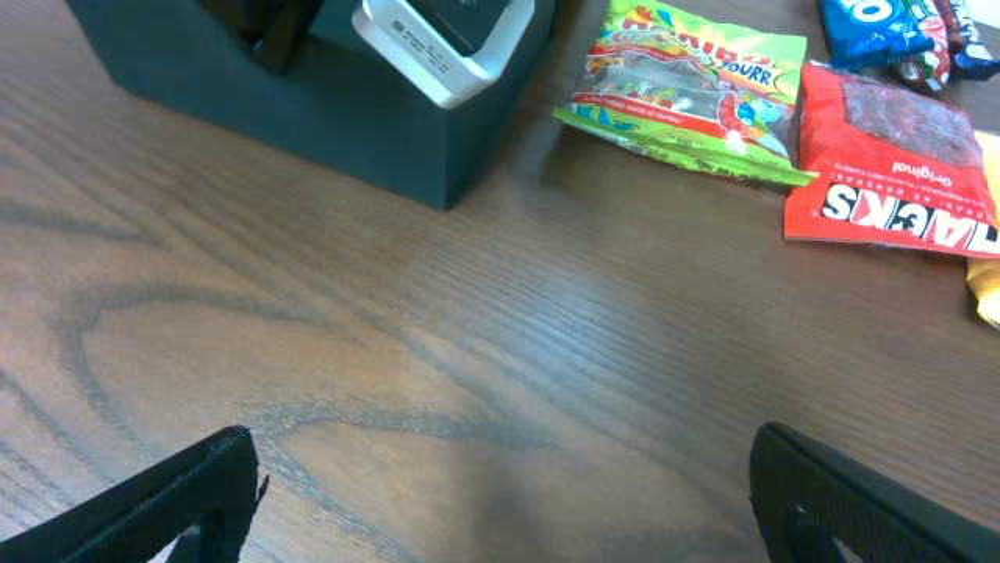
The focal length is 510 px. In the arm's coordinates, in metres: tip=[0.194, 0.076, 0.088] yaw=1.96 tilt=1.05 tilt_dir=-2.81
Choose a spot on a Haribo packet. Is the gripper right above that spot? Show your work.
Haribo packet: at (685, 94)
Where the gripper would land: (466, 545)
Error right in the image ≈ 0.114 m
Error up in the image ≈ 0.231 m
Image right, in the arm's axes = (cos(yaw), sin(yaw)) = (cos(1.96), sin(1.96)) = (-0.379, 0.925)
Image up, in the arm's axes = (-sin(yaw), cos(yaw)) = (-0.925, -0.379)
Move = error right × image right + error up × image up = 0.114 × (-0.379, 0.925) + 0.231 × (-0.925, -0.379) = (-0.257, 0.018) m
Target = tip + move = (0.194, 0.076) + (-0.257, 0.018) = (-0.063, 0.094) m
Length of the move = √((-0.257)² + 0.018²) = 0.258 m
Lined up (within 0.02 m)? 0.258 ≥ 0.02, so no
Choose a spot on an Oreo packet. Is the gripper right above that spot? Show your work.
Oreo packet: at (877, 38)
Where the gripper would land: (466, 545)
Error right in the image ≈ 0.269 m
Error up in the image ≈ 0.316 m
Image right, in the arm's axes = (cos(yaw), sin(yaw)) = (cos(1.96), sin(1.96)) = (-0.379, 0.925)
Image up, in the arm's axes = (-sin(yaw), cos(yaw)) = (-0.925, -0.379)
Move = error right × image right + error up × image up = 0.269 × (-0.379, 0.925) + 0.316 × (-0.925, -0.379) = (-0.394, 0.129) m
Target = tip + move = (0.194, 0.076) + (-0.394, 0.129) = (-0.200, 0.205) m
Length of the move = √((-0.394)² + 0.129²) = 0.415 m
Lined up (within 0.02 m)? 0.415 ≥ 0.02, so no
